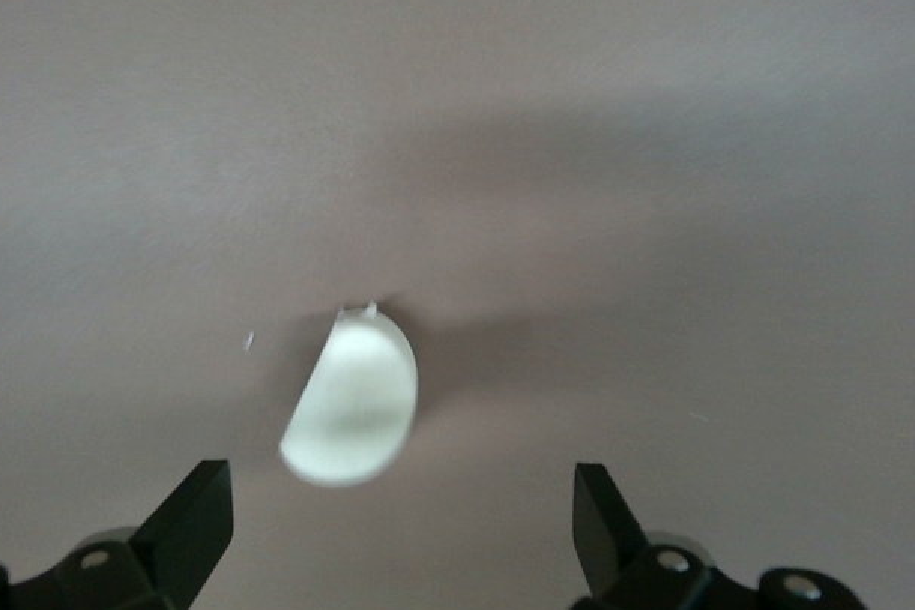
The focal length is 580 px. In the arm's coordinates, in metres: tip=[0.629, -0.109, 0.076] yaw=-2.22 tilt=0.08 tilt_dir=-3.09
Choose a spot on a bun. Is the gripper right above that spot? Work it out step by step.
Bun: pixel (352, 406)
Going straight down, the gripper lands at: (403, 420)
Offset right in the picture ≈ -0.018 m
Offset up in the picture ≈ 0.007 m
Picture right, in the arm's axes = (cos(yaw), sin(yaw)) = (cos(-2.22), sin(-2.22)) = (-0.605, -0.797)
Picture up, in the arm's axes = (-sin(yaw), cos(yaw)) = (0.797, -0.605)
Move = offset right × picture right + offset up × picture up = -0.018 × (-0.605, -0.797) + 0.007 × (0.797, -0.605) = (0.016, 0.010) m
Target = tip + move = (0.629, -0.109) + (0.016, 0.010) = (0.645, -0.099) m
Distance to move = √(0.016² + 0.010²) = 0.019 m
Lined up (within 0.02 m)? 0.019 < 0.02, so yes
